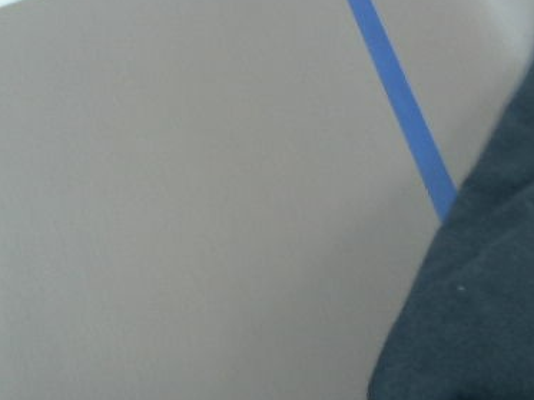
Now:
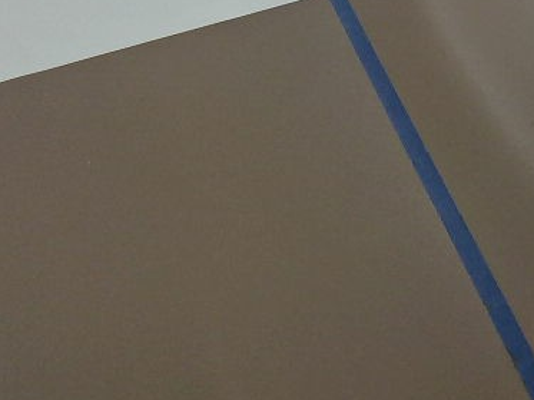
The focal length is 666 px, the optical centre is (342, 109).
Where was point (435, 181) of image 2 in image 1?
[417, 118]
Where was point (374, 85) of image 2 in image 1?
[352, 3]
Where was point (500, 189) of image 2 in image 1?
[498, 127]
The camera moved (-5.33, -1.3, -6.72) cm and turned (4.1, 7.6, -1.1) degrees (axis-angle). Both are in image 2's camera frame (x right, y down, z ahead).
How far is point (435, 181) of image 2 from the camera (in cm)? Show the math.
Same point in image 1: (417, 118)
Lens distortion: small
With the camera's turn undone = (417, 118) rotated by (-4.1, -7.6, 1.1) degrees = (328, 166)
Parallax in x = 328 - 435 = -107 px
Pixels from centre = 328 - 342 = -14 px
Depth = (focal length · move right - pixels from centre · move ahead) / parallax = (666 · (-5.33) - (-14) · (-6.72)) / (-107) = (-3549.78 - 94.08) / (-107) = -3643.86 / (-107) = 34.1 cm
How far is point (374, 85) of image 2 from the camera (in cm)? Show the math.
Same point in image 1: (352, 3)
Lens distortion: small
With the camera's turn undone = (352, 3) rotated by (-4.1, -7.6, 1.1) degrees = (265, 50)
Parallax in x = 265 - 374 = -109 px
Pixels from centre = 265 - 342 = -77 px
Depth = (focal length · move right - pixels from centre · move ahead) / parallax = (666 · (-5.33) - (-77) · (-6.72)) / (-109) = (-3549.78 - 517.44) / (-109) = -4067.22 / (-109) = 37.3 cm
